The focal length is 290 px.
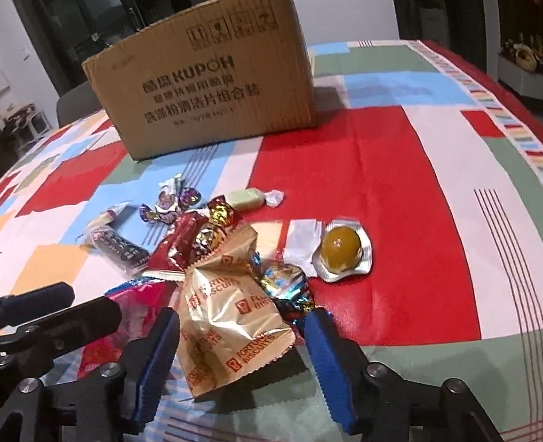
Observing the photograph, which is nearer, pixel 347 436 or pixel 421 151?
pixel 347 436

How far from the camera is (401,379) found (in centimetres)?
7.1

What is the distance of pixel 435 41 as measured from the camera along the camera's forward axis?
2.450 m

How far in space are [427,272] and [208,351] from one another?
0.123 m

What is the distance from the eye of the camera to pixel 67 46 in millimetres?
1352

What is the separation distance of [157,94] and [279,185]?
165mm

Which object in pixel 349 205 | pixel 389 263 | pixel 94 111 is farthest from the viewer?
pixel 94 111

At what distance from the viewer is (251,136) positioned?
11.80 inches

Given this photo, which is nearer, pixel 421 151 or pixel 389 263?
pixel 389 263

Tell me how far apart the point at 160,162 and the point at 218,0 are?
0.195 m

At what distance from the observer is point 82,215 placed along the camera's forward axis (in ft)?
0.937

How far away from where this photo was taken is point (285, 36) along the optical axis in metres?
0.216

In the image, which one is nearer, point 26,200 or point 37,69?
point 26,200

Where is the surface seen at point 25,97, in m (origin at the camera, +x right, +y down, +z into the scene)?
(-1.879, -1.014, 1.500)

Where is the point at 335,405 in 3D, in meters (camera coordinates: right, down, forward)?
(0.021, 0.056, 0.074)

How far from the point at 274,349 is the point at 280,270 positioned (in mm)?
50

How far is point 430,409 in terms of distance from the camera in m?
0.061

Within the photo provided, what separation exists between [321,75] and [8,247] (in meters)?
0.556

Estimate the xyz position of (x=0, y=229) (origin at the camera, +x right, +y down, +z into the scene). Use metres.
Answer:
(-0.506, 0.008, 0.367)

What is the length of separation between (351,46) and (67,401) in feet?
2.251

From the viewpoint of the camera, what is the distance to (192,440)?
106mm

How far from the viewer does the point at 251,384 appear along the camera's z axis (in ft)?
0.410

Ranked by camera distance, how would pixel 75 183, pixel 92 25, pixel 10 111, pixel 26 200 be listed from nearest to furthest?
pixel 75 183 < pixel 26 200 < pixel 92 25 < pixel 10 111
